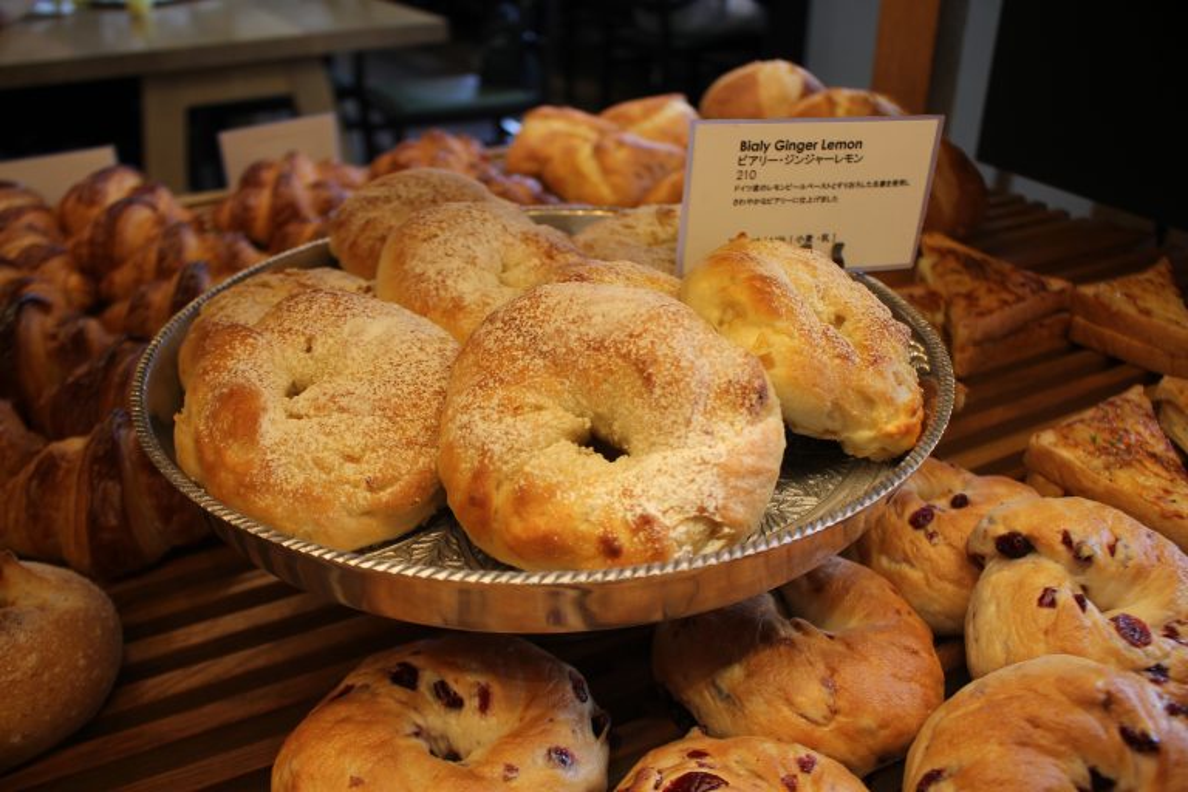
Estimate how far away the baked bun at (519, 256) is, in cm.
48.7
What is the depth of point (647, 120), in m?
0.901
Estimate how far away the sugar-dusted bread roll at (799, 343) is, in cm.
41.8
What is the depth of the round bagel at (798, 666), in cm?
42.7
